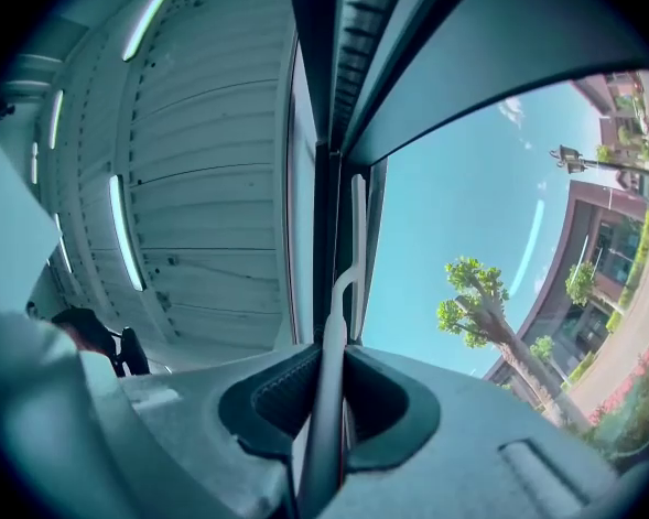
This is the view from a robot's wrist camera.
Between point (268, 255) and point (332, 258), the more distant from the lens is point (268, 255).
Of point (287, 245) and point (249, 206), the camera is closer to point (287, 245).
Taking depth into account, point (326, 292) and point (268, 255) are 120 cm apart.
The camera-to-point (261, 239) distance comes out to 137 cm.
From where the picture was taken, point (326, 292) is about 33 cm away.
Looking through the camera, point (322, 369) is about 9 cm away.
